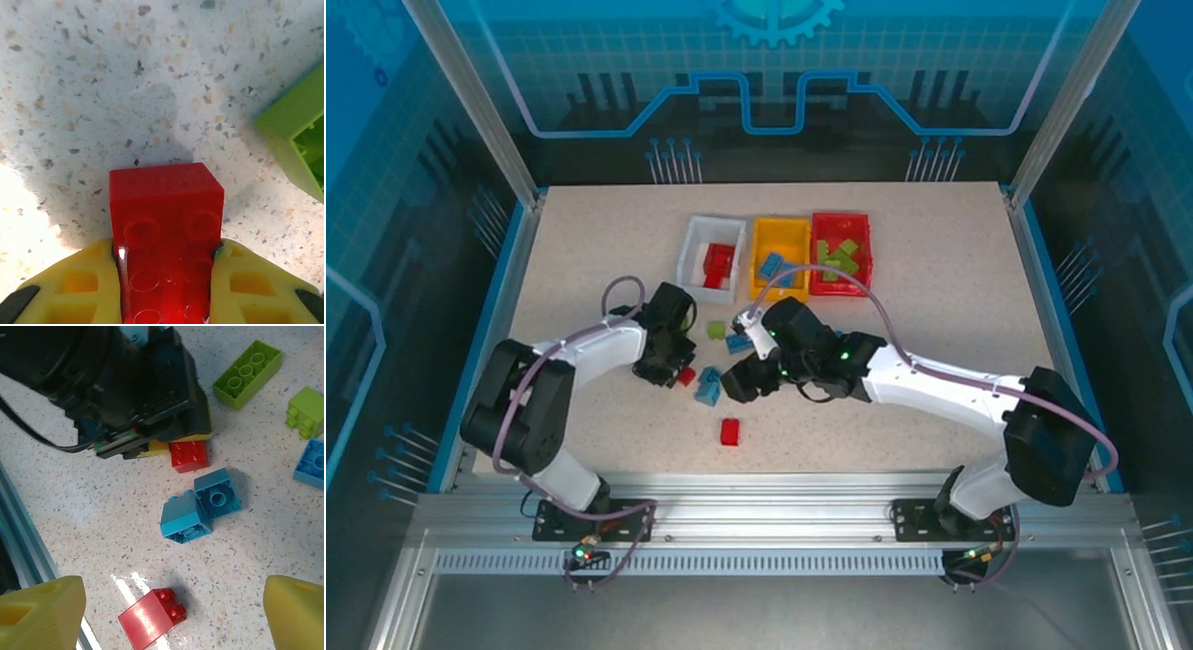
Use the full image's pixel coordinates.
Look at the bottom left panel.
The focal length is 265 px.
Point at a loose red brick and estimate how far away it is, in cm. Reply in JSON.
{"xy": [152, 617], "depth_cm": 20.3}
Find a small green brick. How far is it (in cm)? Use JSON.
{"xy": [310, 409], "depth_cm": 20.9}
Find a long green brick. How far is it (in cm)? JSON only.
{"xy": [248, 373], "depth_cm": 25.9}
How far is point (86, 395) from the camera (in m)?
0.143
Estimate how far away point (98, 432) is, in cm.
17.6
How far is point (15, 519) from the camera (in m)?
0.328
